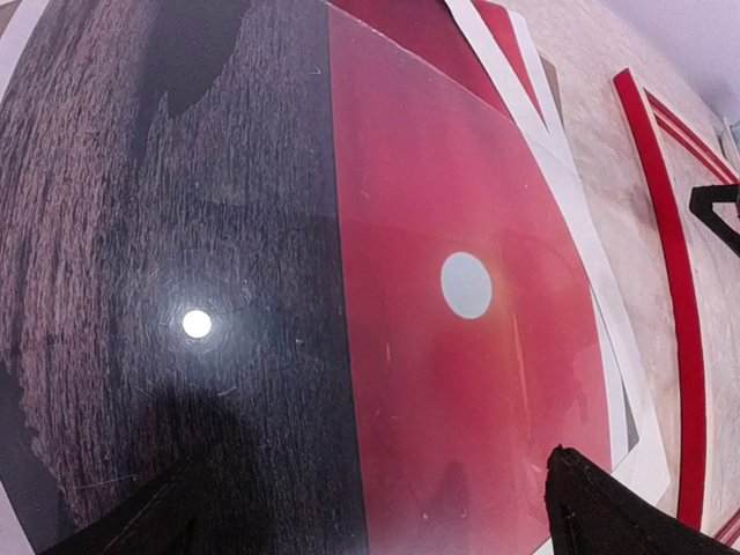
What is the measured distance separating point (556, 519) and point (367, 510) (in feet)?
0.20

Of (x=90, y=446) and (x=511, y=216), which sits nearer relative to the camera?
(x=90, y=446)

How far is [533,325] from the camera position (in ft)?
0.54

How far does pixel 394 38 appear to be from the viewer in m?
0.18

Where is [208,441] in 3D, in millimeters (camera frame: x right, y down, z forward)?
(-47, 47, 106)

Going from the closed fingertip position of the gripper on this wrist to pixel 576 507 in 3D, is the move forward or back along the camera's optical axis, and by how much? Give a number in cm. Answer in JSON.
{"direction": "back", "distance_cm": 1.8}

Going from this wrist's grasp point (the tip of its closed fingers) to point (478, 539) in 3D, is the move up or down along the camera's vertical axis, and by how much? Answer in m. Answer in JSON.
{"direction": "down", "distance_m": 0.048}

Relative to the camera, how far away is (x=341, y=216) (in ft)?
0.47

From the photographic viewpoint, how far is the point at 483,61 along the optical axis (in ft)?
0.67

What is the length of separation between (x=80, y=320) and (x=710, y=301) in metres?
0.43

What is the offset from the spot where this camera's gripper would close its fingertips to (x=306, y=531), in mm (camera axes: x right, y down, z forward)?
(-21, 27, 14)

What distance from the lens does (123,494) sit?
0.09 meters

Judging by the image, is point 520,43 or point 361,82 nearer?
point 361,82

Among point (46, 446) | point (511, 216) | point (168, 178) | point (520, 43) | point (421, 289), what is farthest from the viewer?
point (520, 43)

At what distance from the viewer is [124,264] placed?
0.356 feet

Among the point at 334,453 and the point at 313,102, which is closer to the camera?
the point at 334,453

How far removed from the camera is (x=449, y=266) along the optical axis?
15.5 cm

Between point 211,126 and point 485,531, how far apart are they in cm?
18.0

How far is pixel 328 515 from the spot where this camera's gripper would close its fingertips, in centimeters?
3.3

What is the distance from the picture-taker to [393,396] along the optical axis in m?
0.13

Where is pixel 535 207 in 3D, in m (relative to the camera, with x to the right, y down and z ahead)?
(0.080, -0.034, 0.186)

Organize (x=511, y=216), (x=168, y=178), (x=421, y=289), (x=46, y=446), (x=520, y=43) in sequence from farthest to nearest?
(x=520, y=43), (x=511, y=216), (x=421, y=289), (x=168, y=178), (x=46, y=446)

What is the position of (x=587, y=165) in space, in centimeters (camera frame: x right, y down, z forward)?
(13.8, -7.1, 22.8)

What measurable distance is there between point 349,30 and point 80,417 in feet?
0.63

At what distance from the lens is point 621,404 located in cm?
17.9

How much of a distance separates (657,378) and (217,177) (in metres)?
0.26

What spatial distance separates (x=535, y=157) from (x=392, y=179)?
3.65 inches
